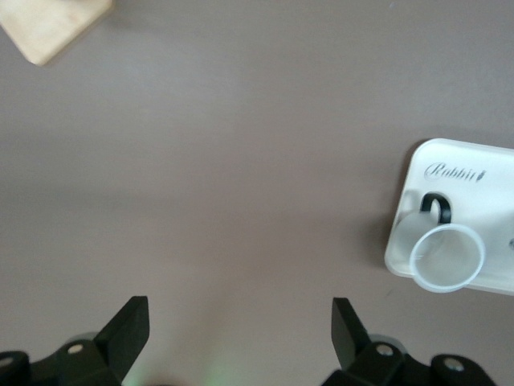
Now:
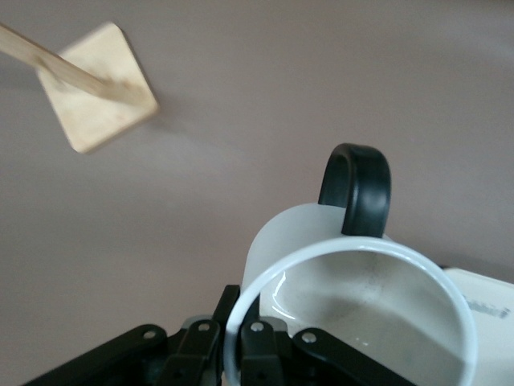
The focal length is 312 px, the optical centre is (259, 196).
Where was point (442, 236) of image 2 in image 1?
[423, 107]
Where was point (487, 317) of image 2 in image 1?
[464, 180]
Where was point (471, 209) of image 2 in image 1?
[452, 76]
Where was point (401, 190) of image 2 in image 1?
[381, 65]
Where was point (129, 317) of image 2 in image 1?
[128, 226]
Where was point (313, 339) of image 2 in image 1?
on the gripper
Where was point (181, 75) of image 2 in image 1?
out of view
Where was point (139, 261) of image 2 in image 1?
[127, 172]
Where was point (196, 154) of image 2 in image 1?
[164, 51]
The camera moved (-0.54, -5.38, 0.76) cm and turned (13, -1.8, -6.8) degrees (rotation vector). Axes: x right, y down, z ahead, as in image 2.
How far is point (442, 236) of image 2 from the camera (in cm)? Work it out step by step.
In image 1: (423, 107)
Lens distortion: small
Corrected for the turn = (423, 107) rotated by (-13, 1.8, 6.8) degrees = (436, 199)
Parallax in y = 199 - 236 = -37 px
Pixels from centre = 199 - 196 = 3 px
Depth = (focal length × move down - pixels from centre × move ahead) / parallax = (312 × (-5.38) - 3 × 0.76) / (-37) = (-1678.56 - 2.28) / (-37) = -1680.84 / (-37) = 45.4 cm
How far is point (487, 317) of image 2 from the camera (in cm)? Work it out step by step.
In image 1: (464, 180)
Lens distortion: small
Corrected for the turn = (464, 180) rotated by (-13, 1.8, 6.8) degrees = (480, 278)
Parallax in y = 278 - 317 = -39 px
Pixels from centre = 278 - 196 = 82 px
Depth = (focal length × move down - pixels from centre × move ahead) / parallax = (312 × (-5.38) - 82 × 0.76) / (-39) = (-1678.56 - 62.32) / (-39) = -1740.88 / (-39) = 44.6 cm
